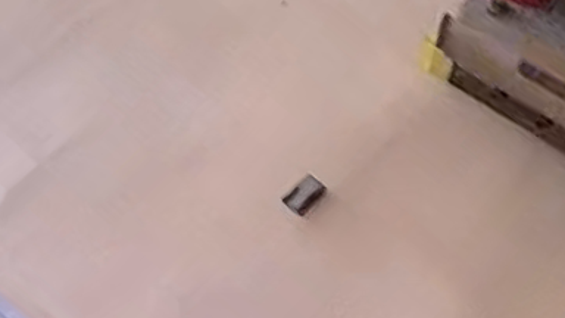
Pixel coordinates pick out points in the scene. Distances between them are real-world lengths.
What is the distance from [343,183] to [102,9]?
209 mm

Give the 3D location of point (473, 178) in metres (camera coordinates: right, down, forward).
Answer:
(0.100, 0.011, 0.441)

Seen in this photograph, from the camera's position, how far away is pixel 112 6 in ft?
1.802

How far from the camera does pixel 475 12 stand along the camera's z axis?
42.7 cm

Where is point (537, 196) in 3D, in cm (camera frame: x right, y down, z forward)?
(13.0, 1.9, 42.5)

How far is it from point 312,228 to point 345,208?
2.2 cm

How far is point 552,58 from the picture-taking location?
400 mm

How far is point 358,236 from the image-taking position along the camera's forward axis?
1.403ft

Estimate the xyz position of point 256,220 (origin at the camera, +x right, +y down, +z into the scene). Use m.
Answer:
(-0.013, 0.031, 0.427)

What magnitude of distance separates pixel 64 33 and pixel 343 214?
0.737 ft

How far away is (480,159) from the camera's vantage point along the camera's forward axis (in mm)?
446

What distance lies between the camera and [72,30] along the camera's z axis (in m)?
0.540

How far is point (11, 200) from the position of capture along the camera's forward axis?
439 mm

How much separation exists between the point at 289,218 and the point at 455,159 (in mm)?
96

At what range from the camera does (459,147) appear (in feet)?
1.487

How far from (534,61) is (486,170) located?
66 millimetres

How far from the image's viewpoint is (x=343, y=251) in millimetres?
423
